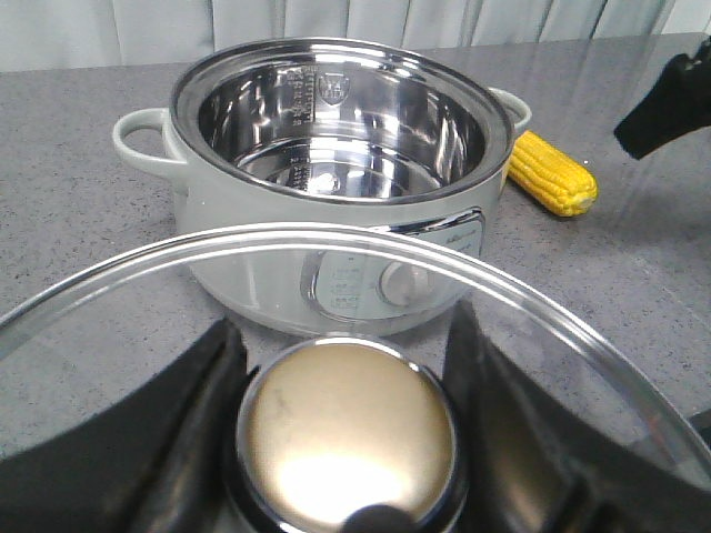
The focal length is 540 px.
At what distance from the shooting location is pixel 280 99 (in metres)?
0.462

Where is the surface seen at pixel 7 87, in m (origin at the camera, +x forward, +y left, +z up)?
(0.622, 0.396, 0.176)

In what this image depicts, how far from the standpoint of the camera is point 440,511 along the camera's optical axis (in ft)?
0.282

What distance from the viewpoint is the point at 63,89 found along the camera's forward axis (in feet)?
2.072

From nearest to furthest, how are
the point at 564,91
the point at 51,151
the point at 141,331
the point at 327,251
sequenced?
the point at 327,251, the point at 141,331, the point at 51,151, the point at 564,91

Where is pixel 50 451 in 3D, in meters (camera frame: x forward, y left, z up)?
(0.068, 0.038, -0.026)

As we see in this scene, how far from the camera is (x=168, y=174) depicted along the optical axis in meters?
0.331

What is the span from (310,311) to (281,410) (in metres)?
0.216

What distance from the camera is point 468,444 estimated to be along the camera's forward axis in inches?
3.84

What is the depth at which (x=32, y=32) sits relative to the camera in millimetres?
634

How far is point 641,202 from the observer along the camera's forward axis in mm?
575

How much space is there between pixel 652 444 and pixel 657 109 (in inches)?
12.47

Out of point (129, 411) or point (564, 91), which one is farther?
point (564, 91)

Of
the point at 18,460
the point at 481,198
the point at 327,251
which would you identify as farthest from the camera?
the point at 481,198

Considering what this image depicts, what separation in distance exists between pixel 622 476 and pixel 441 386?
1.63 inches

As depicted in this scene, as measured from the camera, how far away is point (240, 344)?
0.112 metres

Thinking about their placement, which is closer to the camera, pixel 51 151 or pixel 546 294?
pixel 546 294

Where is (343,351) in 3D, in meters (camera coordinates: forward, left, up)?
(0.107, 0.002, -0.022)

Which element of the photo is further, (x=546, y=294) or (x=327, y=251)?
(x=546, y=294)

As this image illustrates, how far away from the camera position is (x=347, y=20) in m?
0.782

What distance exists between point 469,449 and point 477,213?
0.811 feet

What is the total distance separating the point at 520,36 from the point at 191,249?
0.878m

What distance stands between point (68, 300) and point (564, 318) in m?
0.148
